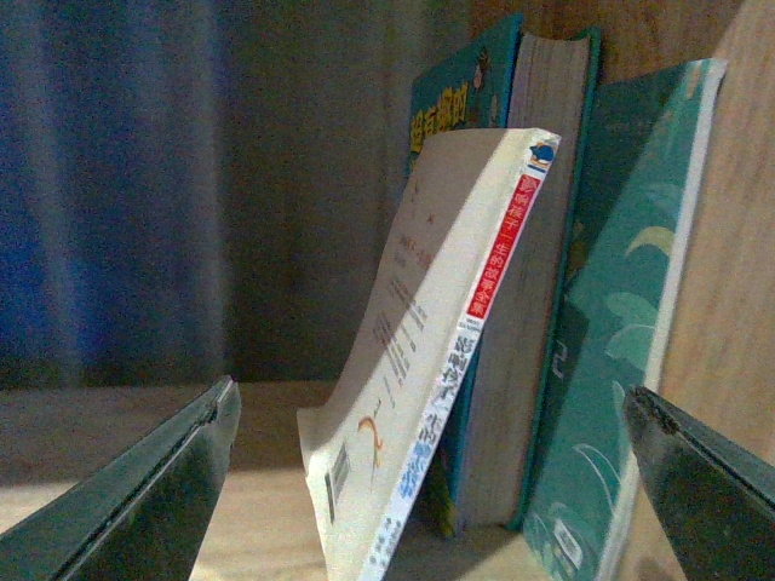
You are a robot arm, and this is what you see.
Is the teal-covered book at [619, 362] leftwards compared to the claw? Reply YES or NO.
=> NO
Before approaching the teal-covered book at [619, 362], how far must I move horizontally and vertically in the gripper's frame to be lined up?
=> It's 7.8 centimeters right and 4.2 centimeters down in the gripper's frame.
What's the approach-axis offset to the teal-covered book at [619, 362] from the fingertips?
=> Around 6.7 centimeters forward.
